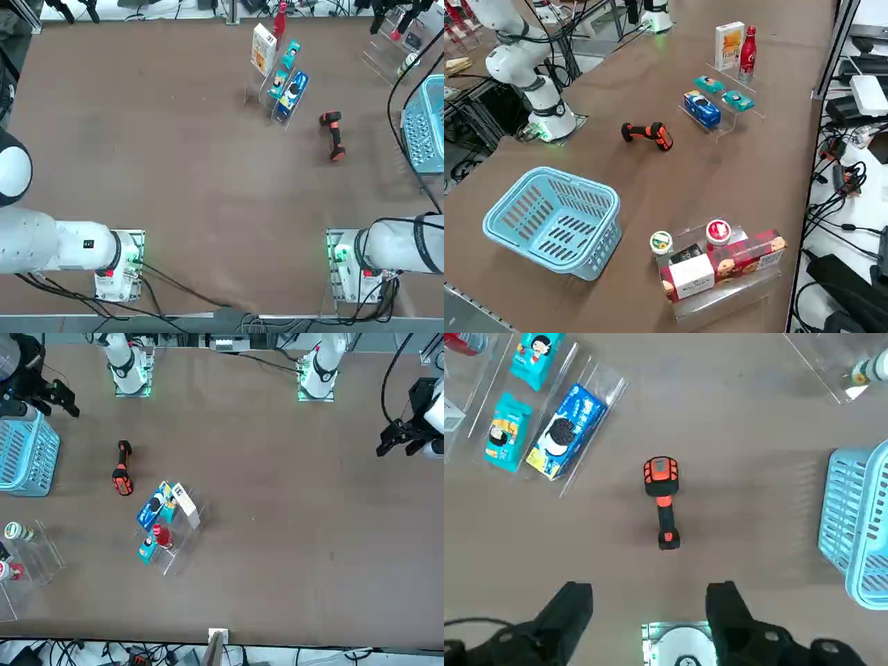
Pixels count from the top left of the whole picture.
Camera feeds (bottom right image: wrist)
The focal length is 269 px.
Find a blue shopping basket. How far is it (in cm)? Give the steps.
Position in the image: (857, 527)
Endpoints: (853, 450), (853, 599)
Apparent span = 599 − 450 = 149 px
Real span ≈ 28.6 cm
Distance from the camera = focal length × real span ÷ apparent span = 269 × 28.6 ÷ 149 = 51.6 cm
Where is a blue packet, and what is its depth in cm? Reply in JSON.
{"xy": [566, 430], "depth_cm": 49.6}
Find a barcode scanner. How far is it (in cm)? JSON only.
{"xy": [663, 499], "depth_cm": 54.5}
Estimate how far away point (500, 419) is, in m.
0.45
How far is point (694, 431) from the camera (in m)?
0.58
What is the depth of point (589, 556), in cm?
66.1
